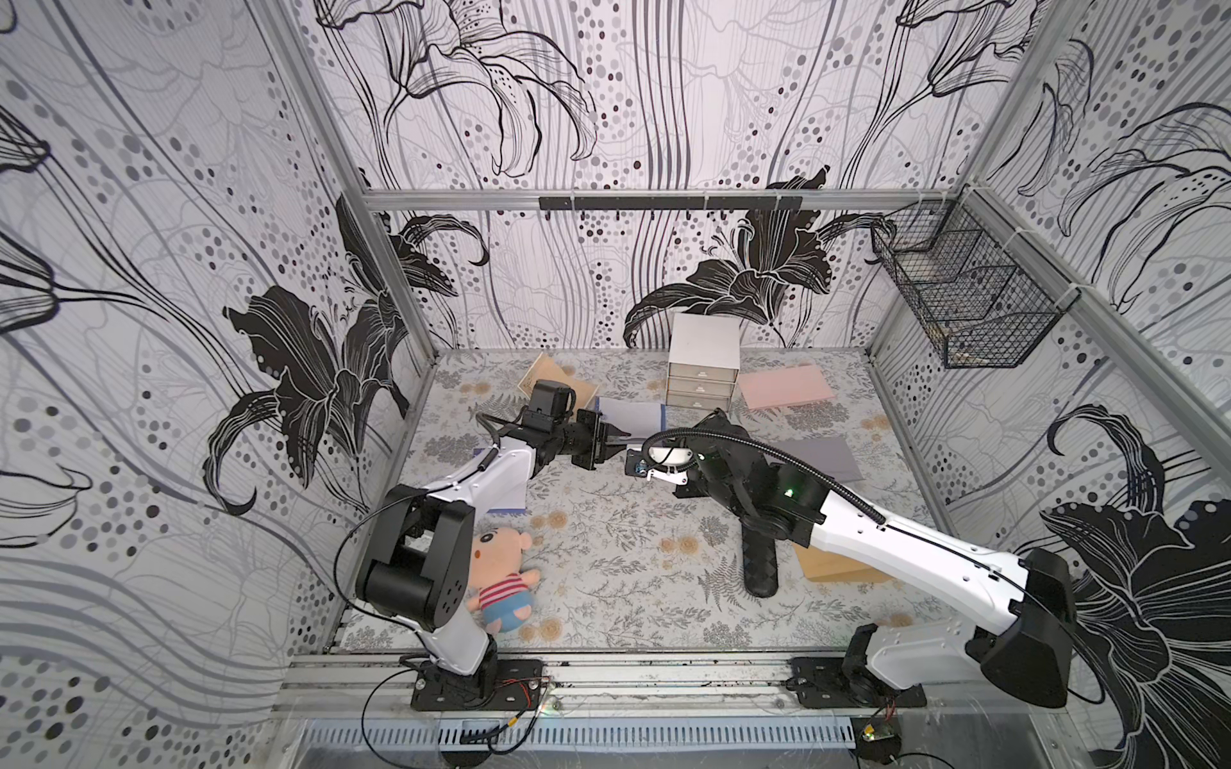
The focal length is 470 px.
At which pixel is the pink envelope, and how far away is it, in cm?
(787, 385), 116.1 cm
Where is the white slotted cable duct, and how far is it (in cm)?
(312, 730), 72.1 cm
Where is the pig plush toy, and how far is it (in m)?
(502, 600), 0.782 m
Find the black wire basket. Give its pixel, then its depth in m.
(968, 277), 0.912 m
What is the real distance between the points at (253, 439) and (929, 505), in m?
1.223
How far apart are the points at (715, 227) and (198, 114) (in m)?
0.843
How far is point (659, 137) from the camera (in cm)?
86.7
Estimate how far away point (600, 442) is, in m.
0.797
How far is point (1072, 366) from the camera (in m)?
0.722
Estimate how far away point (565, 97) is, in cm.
81.1
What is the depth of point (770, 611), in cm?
82.6
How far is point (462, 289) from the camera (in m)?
1.121
